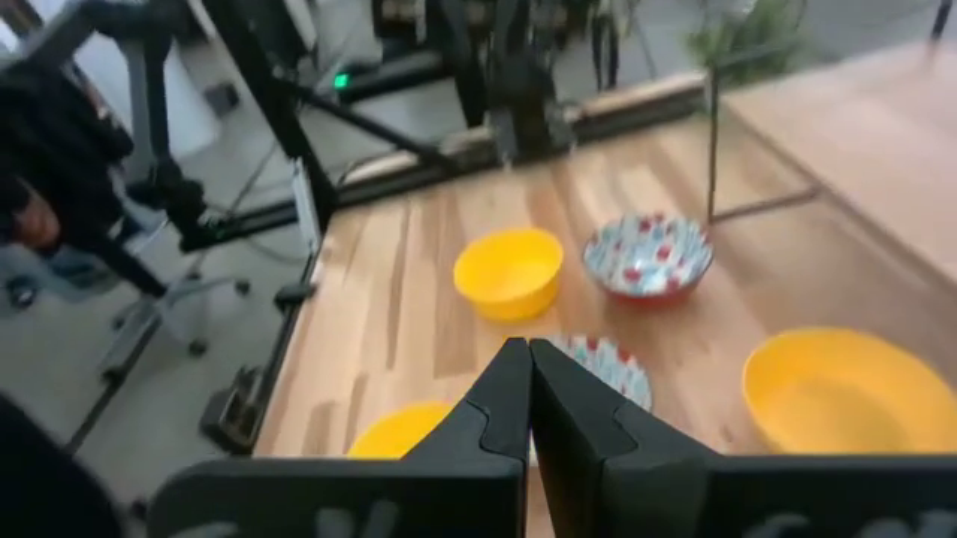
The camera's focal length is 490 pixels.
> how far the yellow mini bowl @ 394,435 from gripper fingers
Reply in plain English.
From the end effector fingertips to the yellow mini bowl @ 394,435 it is 32.5 cm.
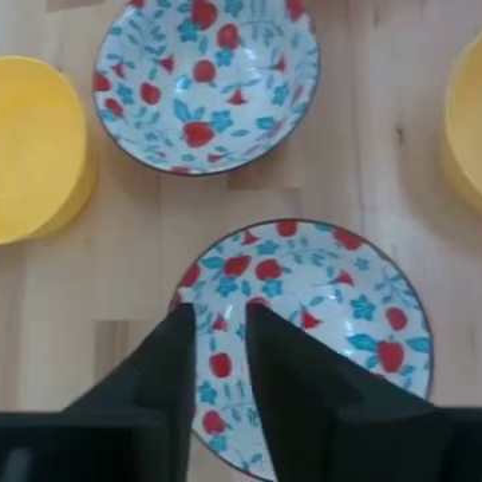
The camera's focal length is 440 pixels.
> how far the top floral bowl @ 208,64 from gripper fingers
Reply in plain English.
From the end effector fingertips to the top floral bowl @ 208,64 it is 21.1 cm.
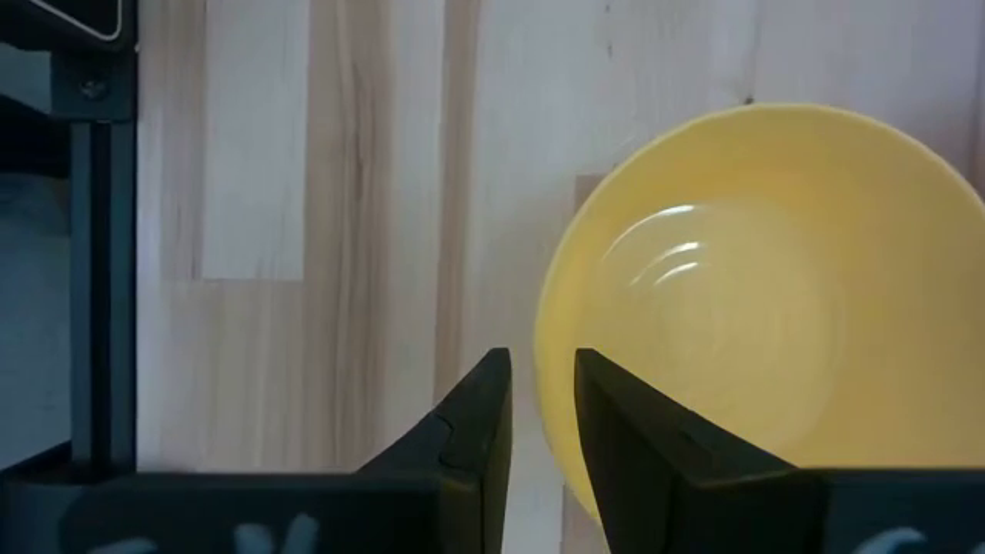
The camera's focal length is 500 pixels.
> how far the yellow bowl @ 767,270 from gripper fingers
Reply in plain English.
From the end effector fingertips to the yellow bowl @ 767,270 it is 9.6 cm.
